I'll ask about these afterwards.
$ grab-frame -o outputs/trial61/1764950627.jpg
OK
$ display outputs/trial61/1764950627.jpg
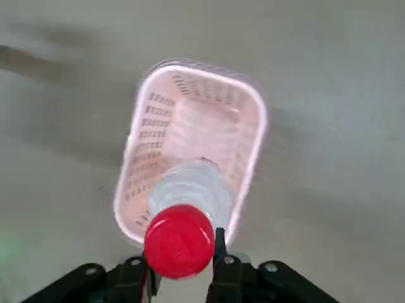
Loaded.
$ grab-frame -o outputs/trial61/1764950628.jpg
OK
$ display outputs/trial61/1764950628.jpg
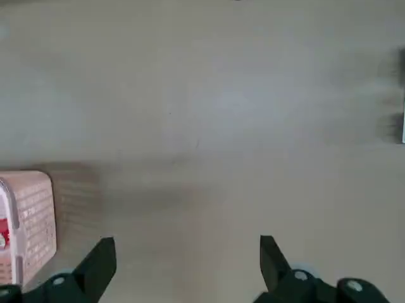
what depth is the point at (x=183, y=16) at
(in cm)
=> Approx. 56.8 centimetres.
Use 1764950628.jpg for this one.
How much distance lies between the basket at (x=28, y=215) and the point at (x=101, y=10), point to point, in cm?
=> Approx. 48.6 centimetres.
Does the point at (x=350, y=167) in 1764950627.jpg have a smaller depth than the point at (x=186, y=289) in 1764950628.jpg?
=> Yes.
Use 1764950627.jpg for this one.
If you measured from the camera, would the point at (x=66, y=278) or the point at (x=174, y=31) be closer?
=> The point at (x=66, y=278).
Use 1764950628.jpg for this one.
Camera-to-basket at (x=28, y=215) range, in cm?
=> Approx. 50.5 centimetres.
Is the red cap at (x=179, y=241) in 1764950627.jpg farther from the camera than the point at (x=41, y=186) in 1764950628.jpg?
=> No.
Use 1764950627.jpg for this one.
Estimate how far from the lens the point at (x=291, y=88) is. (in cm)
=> Approx. 50.5 centimetres.
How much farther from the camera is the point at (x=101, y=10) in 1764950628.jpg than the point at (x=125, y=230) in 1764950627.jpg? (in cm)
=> 15.6 centimetres.
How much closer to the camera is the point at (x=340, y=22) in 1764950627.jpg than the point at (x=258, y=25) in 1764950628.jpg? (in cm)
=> 8.5 centimetres.
